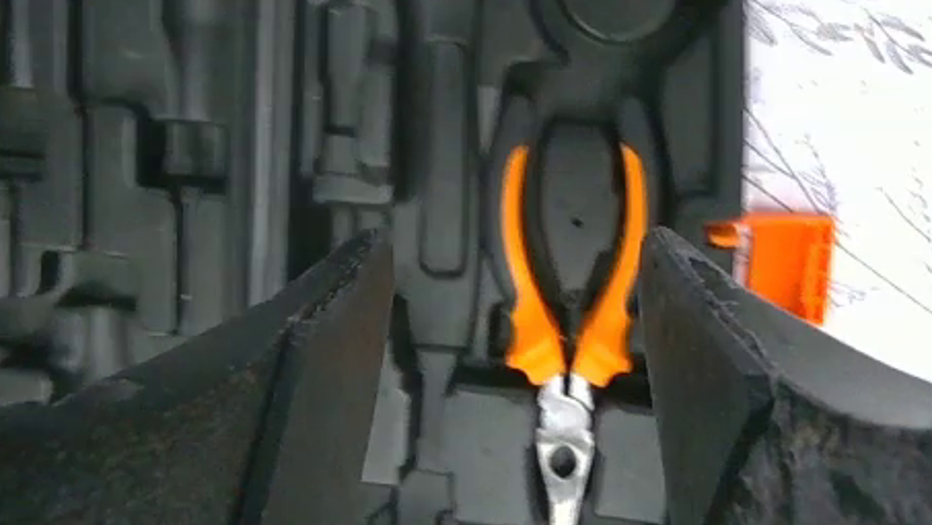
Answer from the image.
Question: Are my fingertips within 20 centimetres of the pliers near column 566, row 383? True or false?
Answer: True

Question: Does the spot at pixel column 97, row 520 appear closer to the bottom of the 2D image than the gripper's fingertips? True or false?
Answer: True

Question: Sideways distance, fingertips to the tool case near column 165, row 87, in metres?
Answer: Left: 0.120 metres

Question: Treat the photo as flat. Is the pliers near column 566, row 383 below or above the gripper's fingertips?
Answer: Below

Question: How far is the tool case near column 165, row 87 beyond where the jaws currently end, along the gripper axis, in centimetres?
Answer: Approx. 11.0 centimetres

